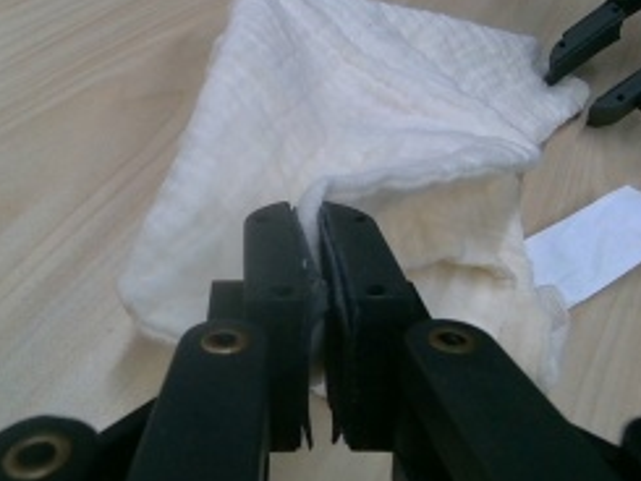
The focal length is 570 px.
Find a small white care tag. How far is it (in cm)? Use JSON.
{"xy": [587, 249], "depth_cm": 21.9}
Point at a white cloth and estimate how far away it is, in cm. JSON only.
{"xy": [380, 108], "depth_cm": 19.7}
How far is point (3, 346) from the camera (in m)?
0.152
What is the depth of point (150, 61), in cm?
23.1
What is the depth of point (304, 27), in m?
0.210
